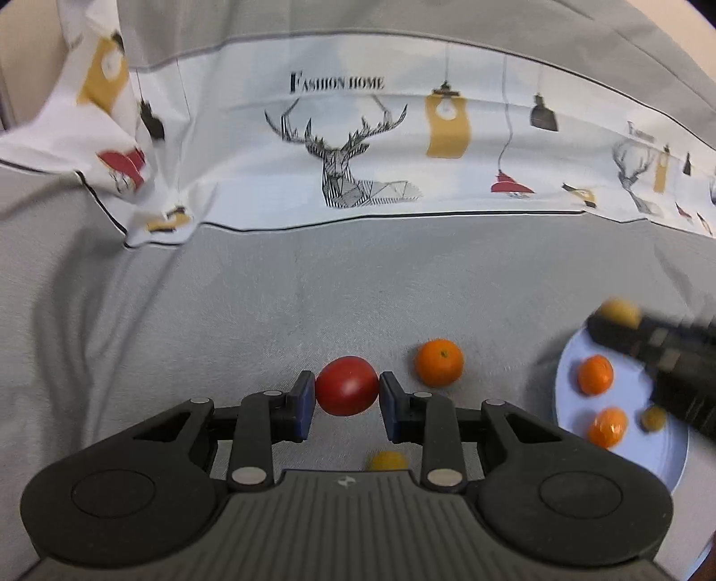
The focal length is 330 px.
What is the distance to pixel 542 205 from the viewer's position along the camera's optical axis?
0.42 metres

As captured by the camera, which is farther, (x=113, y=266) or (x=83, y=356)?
(x=113, y=266)

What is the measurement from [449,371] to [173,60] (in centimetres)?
47.3

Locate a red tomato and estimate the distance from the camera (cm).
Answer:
[347,386], 13.8 cm

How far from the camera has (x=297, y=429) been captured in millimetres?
97

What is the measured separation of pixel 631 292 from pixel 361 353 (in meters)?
0.38

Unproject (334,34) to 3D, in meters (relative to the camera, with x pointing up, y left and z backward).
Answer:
(0.336, 0.019, -0.323)

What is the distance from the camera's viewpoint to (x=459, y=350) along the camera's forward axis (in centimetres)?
25.6

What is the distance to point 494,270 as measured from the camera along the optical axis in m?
0.34

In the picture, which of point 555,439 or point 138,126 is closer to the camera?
point 555,439

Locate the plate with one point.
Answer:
(627, 455)

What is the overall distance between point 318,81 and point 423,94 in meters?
0.15

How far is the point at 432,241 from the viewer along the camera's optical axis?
0.36m

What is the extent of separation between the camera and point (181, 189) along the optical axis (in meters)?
0.41

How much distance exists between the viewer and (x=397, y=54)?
354 millimetres

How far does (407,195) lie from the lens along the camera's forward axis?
1.338 feet

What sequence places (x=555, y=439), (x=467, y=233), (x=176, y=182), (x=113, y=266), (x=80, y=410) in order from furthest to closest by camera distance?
1. (x=176, y=182)
2. (x=467, y=233)
3. (x=113, y=266)
4. (x=80, y=410)
5. (x=555, y=439)

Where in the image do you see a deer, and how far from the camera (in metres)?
(345,172), 0.424 metres

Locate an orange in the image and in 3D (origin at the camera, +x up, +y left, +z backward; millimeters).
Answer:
(439, 362), at (-48, -69, -246)

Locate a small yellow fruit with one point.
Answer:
[653, 418]

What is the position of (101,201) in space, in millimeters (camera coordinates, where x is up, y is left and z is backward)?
(97, 245, -250)

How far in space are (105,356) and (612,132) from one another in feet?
2.72
